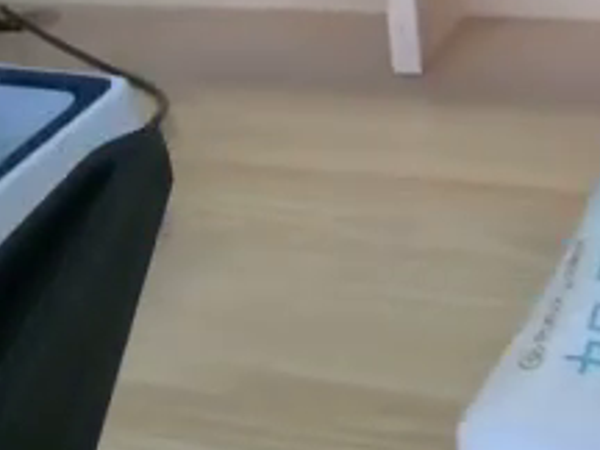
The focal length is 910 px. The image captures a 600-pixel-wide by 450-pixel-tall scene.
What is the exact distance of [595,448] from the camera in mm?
197

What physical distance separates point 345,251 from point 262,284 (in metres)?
0.037

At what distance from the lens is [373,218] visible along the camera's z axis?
1.305 feet

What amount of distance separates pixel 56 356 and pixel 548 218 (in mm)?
312

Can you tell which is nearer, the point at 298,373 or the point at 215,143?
the point at 298,373

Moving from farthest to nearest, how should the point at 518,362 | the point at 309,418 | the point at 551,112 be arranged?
1. the point at 551,112
2. the point at 309,418
3. the point at 518,362

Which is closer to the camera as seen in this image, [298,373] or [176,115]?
[298,373]

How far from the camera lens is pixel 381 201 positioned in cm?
40.8

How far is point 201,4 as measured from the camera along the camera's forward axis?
674 mm

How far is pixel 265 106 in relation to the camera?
51.4 cm

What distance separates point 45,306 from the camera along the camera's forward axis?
0.093m

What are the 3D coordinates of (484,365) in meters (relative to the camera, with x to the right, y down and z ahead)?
(0.063, 0.048, 0.306)

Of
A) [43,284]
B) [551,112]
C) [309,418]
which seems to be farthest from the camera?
[551,112]

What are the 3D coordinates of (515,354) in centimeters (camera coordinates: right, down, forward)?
(5.4, 3.3, 22.5)

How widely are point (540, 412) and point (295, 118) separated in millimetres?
310

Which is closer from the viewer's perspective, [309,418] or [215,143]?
[309,418]

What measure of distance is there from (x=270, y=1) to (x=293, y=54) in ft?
0.301

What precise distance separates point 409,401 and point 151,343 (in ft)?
0.342

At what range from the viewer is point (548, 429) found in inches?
8.01

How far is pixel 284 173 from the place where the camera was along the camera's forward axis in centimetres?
44.5

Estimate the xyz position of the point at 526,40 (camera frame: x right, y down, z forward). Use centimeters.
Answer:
(13.7, -11.2, 53.5)

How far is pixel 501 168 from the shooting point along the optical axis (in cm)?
41.7
